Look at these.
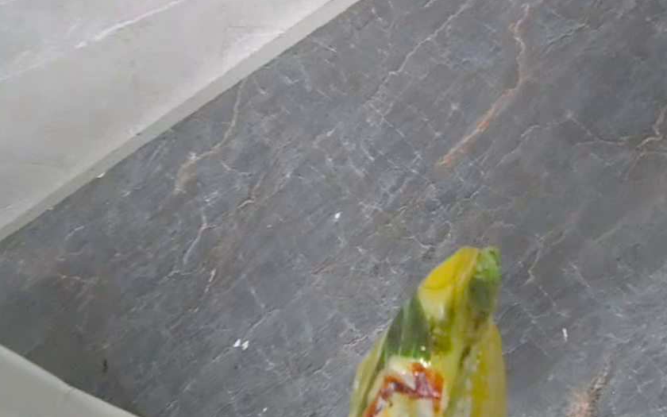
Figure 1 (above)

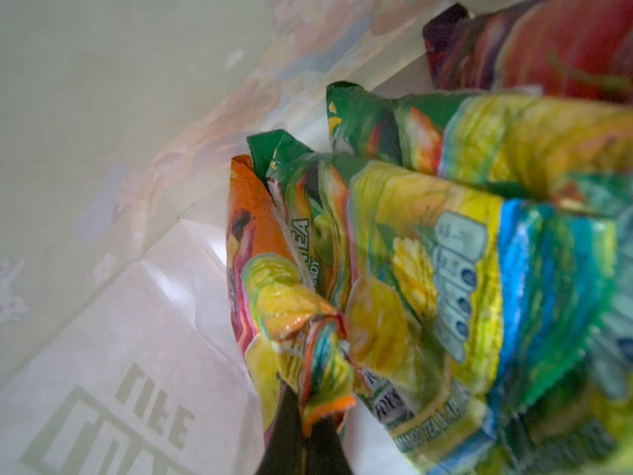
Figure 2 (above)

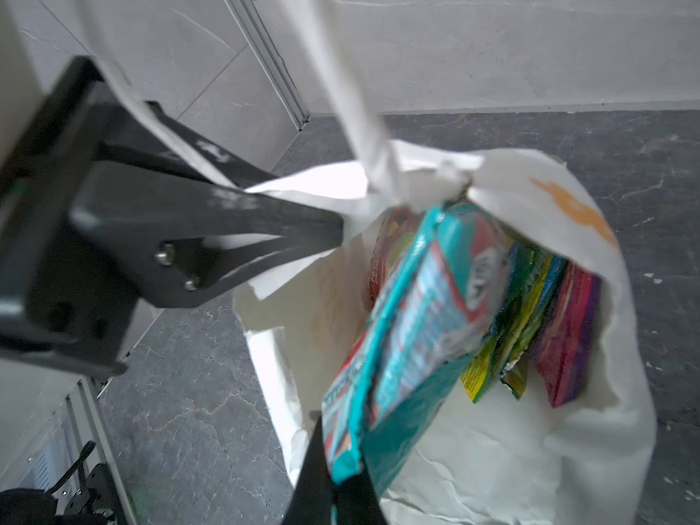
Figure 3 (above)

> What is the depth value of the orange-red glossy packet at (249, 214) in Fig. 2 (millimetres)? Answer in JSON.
{"result_mm": 118}
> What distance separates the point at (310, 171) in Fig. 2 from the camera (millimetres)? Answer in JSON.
{"result_mm": 117}
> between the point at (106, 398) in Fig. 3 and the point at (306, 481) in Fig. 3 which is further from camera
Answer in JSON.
{"result": "point at (106, 398) in Fig. 3"}
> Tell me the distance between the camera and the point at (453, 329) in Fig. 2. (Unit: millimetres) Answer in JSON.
{"result_mm": 76}
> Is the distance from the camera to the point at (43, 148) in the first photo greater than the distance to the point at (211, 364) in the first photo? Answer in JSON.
{"result": true}
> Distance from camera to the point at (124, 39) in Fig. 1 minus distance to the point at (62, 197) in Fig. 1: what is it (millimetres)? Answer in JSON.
{"result_mm": -77}
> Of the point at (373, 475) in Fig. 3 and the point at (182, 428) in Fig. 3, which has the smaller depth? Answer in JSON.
{"result": "point at (373, 475) in Fig. 3"}
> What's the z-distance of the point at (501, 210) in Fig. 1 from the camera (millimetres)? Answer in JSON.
{"result_mm": 321}
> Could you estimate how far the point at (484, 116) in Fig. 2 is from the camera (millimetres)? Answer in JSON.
{"result_mm": 65}
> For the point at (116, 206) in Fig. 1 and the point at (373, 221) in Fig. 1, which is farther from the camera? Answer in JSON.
{"result": "point at (116, 206) in Fig. 1"}
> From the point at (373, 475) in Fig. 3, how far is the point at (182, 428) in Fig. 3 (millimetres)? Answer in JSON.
{"result_mm": 431}
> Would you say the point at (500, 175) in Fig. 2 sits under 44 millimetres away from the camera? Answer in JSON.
{"result": false}
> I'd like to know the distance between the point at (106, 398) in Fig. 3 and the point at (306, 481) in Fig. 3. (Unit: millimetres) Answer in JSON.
{"result_mm": 623}
